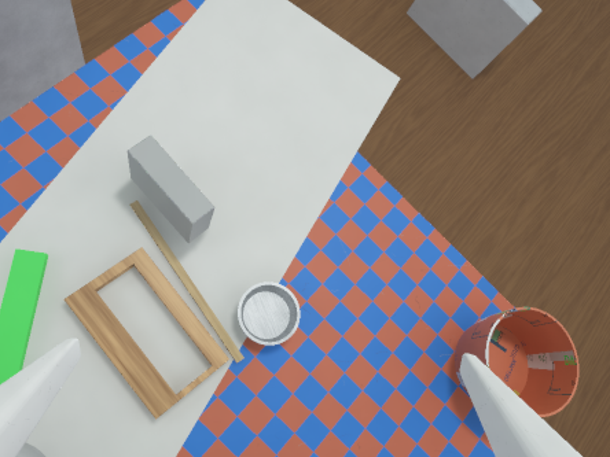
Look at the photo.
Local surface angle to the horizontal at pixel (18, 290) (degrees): 0
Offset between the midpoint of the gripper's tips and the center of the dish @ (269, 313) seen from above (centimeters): 9.2
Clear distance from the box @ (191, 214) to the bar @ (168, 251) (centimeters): 1.0
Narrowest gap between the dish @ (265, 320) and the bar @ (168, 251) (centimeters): 1.4
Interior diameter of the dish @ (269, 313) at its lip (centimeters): 5.4
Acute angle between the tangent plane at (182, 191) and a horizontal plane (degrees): 0
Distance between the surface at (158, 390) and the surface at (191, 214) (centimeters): 15.5
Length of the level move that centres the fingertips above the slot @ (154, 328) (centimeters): 5.3
